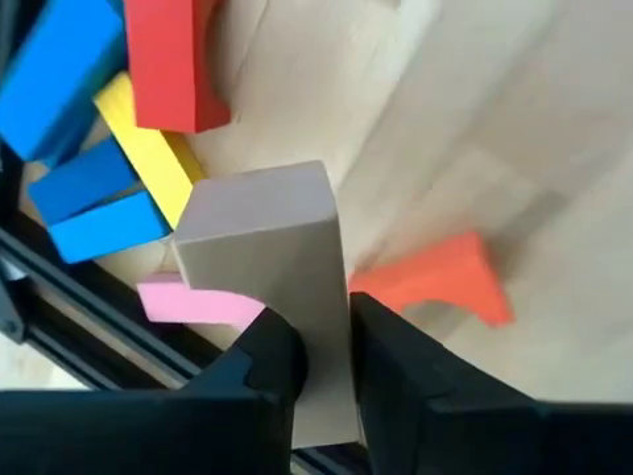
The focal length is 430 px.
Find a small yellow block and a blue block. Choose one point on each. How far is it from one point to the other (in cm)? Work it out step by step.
Small yellow block: at (158, 151), depth ≈ 19.0 cm
Blue block: at (123, 224), depth ≈ 21.3 cm
Offset in the image plane ≈ 4.0 cm
Depth offset = 21.3 - 19.0 = 2.3 cm
Total distance = √(offset in the image plane² + depth offset²) = √(4.0² + 2.3²) = 4.6 cm
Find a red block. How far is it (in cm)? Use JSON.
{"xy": [178, 106], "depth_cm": 16.4}
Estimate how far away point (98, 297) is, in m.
0.236
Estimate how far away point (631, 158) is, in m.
0.144
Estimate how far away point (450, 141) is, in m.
0.162
